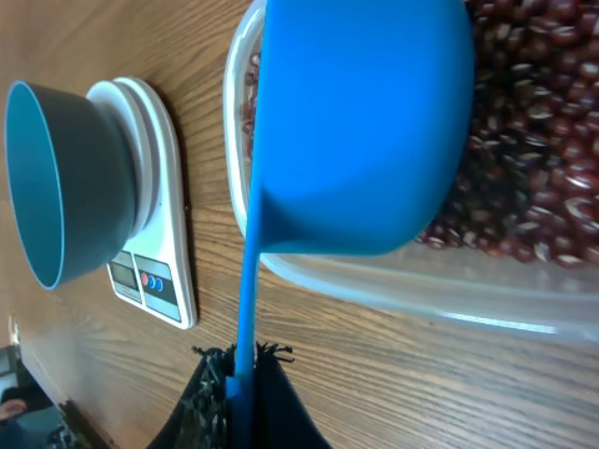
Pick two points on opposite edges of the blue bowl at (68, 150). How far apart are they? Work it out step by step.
Real size ~ 13.5 cm
Edge pixels: (56, 91), (86, 272)
Size in pixels = sqrt((86 - 56)**2 + (272 - 91)**2) = 183 px
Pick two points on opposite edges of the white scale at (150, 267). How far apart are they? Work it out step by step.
Real size ~ 21.5 cm
Edge pixels: (128, 78), (155, 314)
Size in pixels = sqrt((155 - 128)**2 + (314 - 78)**2) = 238 px
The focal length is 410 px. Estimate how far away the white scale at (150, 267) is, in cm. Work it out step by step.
Distance from the camera = focal length * real size / size in pixels = 410 * 21.5 / 238 = 37.0 cm
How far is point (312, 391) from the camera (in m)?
0.263
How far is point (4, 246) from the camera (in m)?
1.012
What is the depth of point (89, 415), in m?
0.652
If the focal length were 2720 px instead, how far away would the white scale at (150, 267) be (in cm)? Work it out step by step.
Distance from the camera = focal length * real size / size in pixels = 2720 * 21.5 / 238 = 245.7 cm
